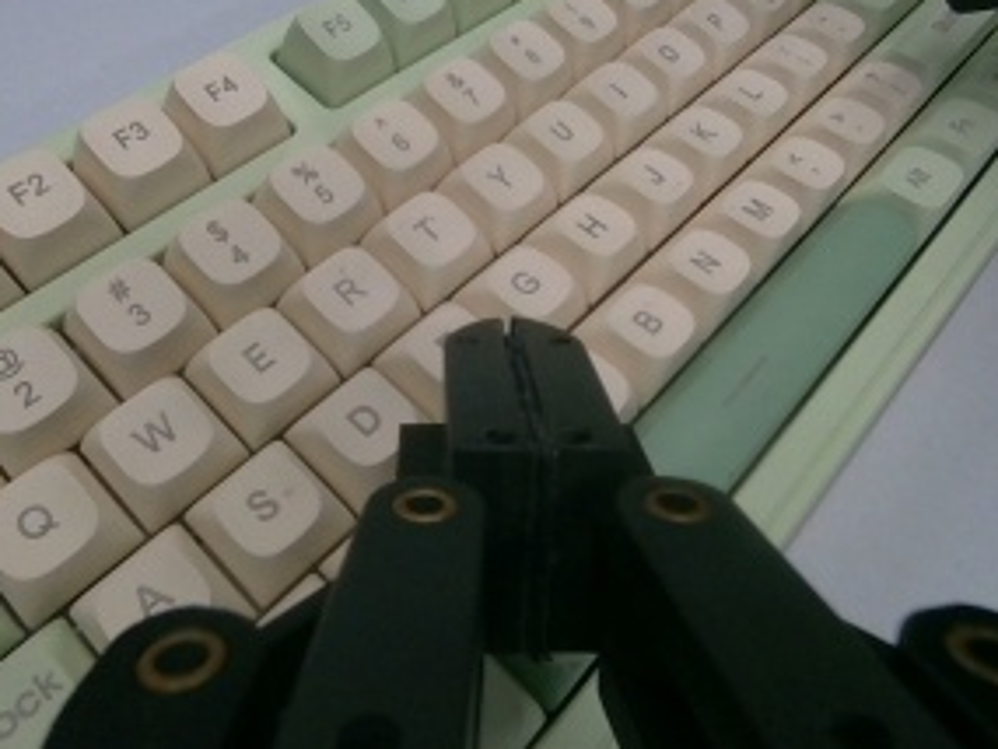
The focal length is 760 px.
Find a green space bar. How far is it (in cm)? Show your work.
Position in the image: (709, 428)
Opposite edges: (743, 305), (820, 376)
Size in pixels = √((820 − 743)² + (376 − 305)²) = 105 px
Physical size ≈ 1.8 cm
Depth = focal length × physical size ÷ size in pixels = 760 × 1.8 ÷ 105 = 13.0 cm
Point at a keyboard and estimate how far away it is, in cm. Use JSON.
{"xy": [667, 138], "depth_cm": 15.5}
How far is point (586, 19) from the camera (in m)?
0.166
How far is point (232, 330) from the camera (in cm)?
12.0
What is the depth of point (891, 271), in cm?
14.4
